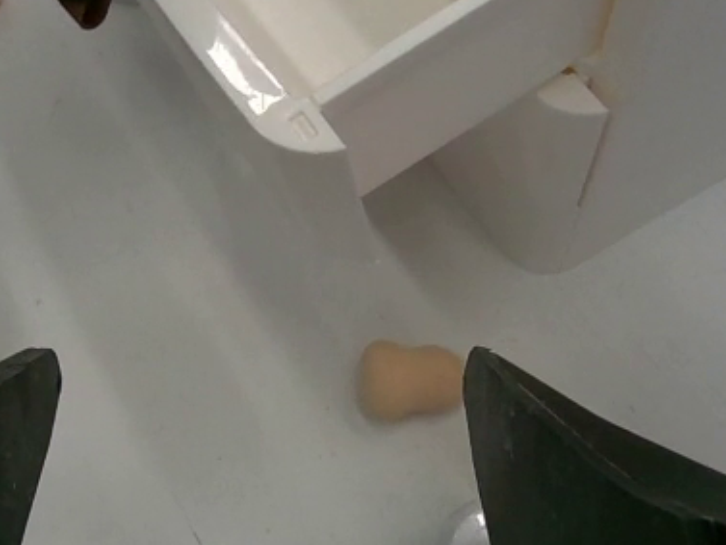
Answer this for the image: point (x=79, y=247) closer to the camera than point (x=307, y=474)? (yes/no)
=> no
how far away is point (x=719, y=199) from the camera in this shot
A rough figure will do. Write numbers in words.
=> forty-two centimetres
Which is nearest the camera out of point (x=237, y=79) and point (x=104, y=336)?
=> point (x=237, y=79)
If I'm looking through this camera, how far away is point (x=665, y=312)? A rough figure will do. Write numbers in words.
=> forty centimetres
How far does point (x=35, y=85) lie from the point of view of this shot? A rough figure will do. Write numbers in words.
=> fifty centimetres
